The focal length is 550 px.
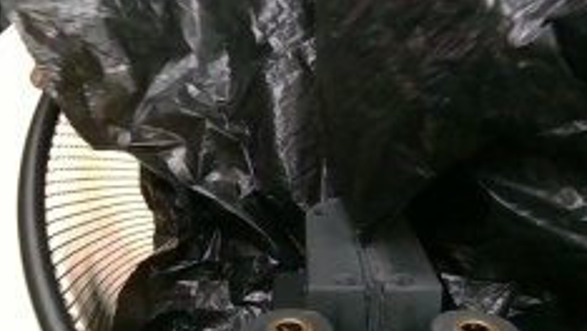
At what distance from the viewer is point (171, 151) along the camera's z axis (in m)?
0.121

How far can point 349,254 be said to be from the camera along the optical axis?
9.0 cm

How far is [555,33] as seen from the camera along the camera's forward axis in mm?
80

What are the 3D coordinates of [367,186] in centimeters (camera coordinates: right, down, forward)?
(1.3, 0.4, 9.6)

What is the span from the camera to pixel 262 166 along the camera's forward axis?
0.121 m

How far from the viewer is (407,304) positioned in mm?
80

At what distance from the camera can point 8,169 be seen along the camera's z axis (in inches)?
18.88

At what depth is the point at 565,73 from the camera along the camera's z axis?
8.0 cm

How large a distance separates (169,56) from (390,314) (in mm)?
74

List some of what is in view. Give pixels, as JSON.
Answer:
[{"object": "crinkled bag", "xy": [427, 56]}]

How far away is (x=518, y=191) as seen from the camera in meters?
0.087

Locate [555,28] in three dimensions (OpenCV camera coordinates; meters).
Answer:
(0.038, -0.020, 0.080)
